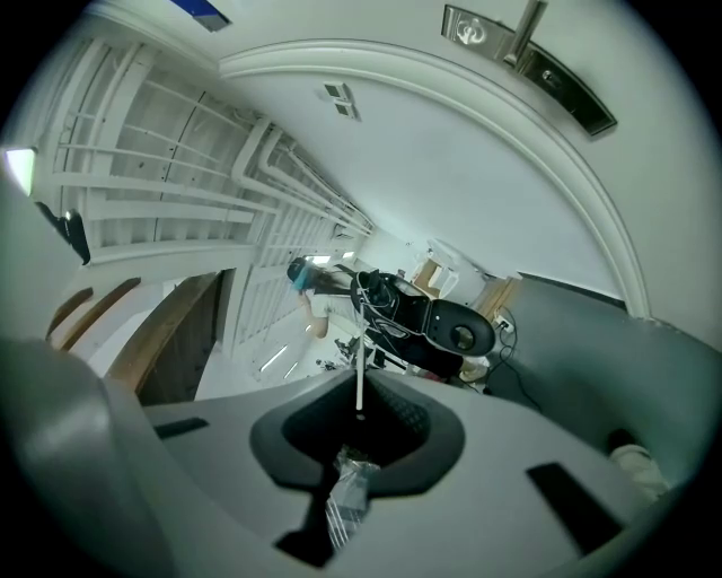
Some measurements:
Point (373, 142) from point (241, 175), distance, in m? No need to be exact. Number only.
0.94

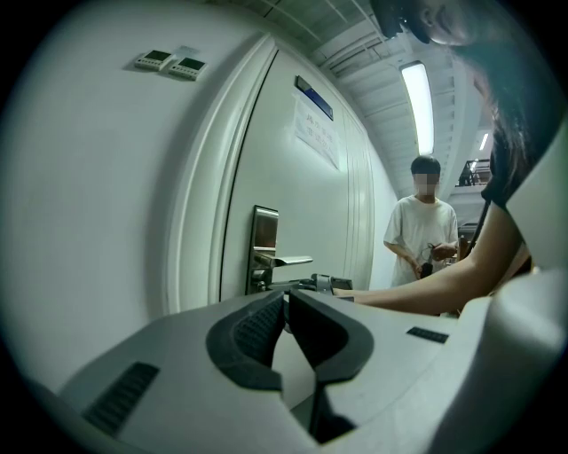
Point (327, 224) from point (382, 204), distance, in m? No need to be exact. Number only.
1.06

